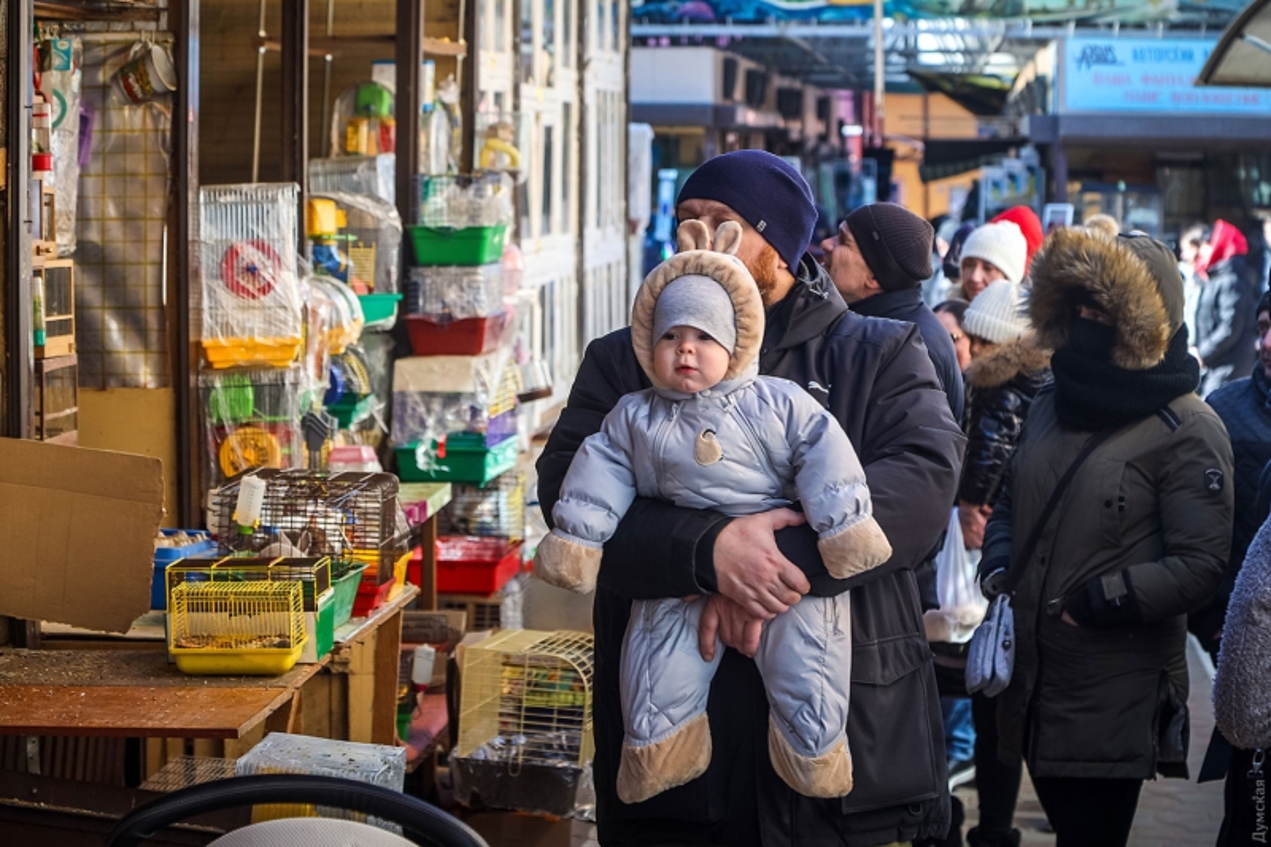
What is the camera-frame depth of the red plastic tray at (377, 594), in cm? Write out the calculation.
Edges: (352, 616), (394, 577)
True size parallel to the image plane ~ 14.6 cm
Size in pixels = sqrt((394 - 352)**2 + (616 - 577)**2) = 57 px
Focal length ~ 3250 px
Depth = focal length * true size / size in pixels = 3250 * 14.6 / 57 = 832.5 cm
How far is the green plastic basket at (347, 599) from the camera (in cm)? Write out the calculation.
Edges: (337, 562), (335, 630)
True size parallel to the image plane ~ 16.1 cm
Size in pixels = sqrt((337 - 335)**2 + (630 - 562)**2) = 68 px
Depth = focal length * true size / size in pixels = 3250 * 16.1 / 68 = 769.5 cm
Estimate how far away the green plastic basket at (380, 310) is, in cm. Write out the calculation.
Edges: (357, 296), (402, 296)
True size parallel to the image plane ~ 16.4 cm
Size in pixels = 402 - 357 = 45 px
Depth = focal length * true size / size in pixels = 3250 * 16.4 / 45 = 1184.4 cm
